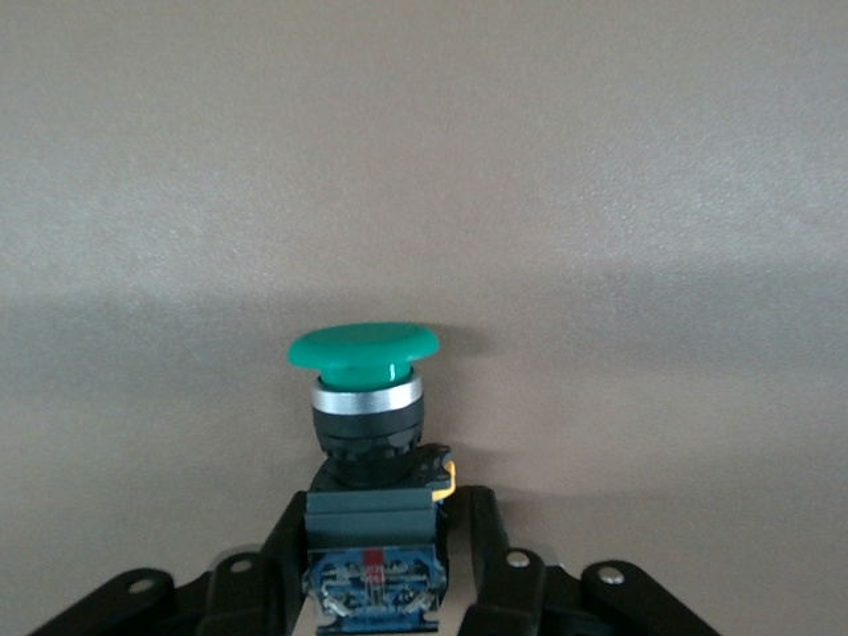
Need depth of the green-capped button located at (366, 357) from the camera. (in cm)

~12.8 cm

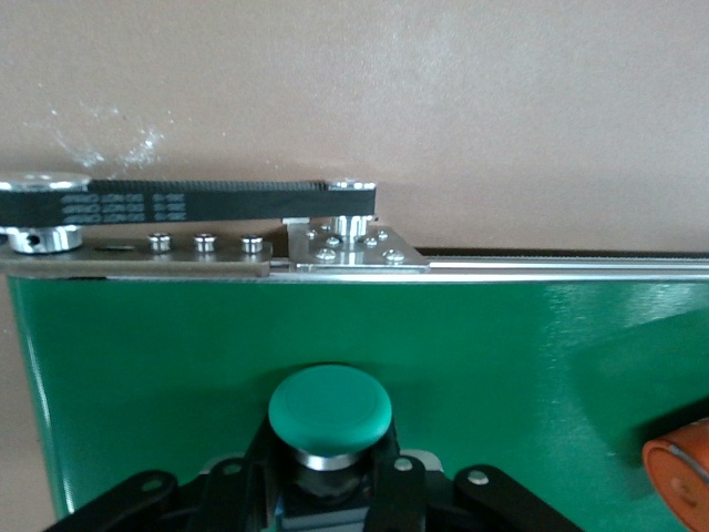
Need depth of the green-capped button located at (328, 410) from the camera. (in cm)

~13.3 cm

